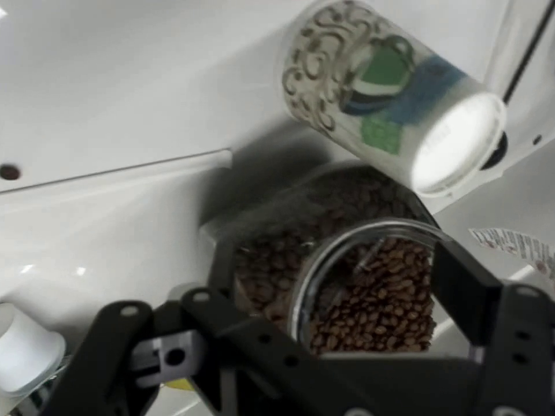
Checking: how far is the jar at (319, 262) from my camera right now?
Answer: 0.220 m
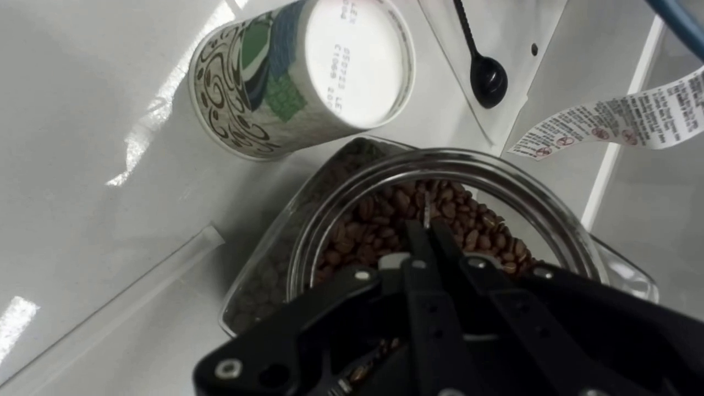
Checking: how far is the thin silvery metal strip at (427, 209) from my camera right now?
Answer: 0.222 m
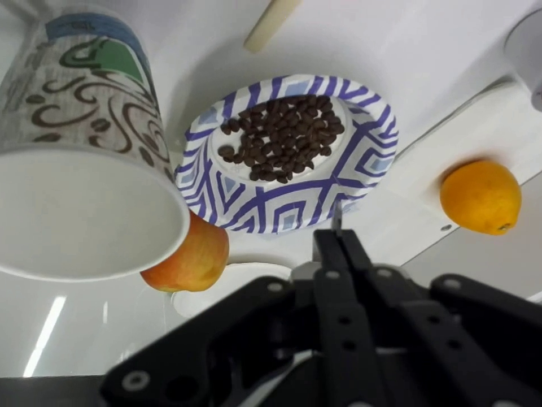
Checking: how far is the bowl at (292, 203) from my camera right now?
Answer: 0.327 m
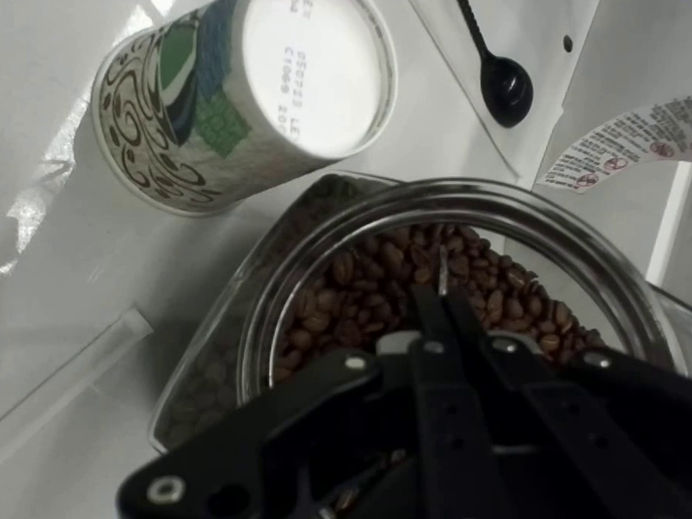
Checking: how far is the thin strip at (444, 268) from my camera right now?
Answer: 0.231 m
